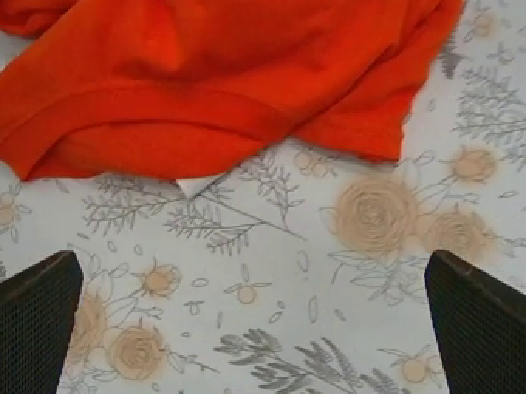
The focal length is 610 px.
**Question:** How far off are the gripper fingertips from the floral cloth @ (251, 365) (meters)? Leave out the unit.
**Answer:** 0.166

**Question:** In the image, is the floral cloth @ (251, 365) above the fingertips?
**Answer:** no

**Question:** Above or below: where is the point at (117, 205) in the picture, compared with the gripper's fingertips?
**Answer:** above

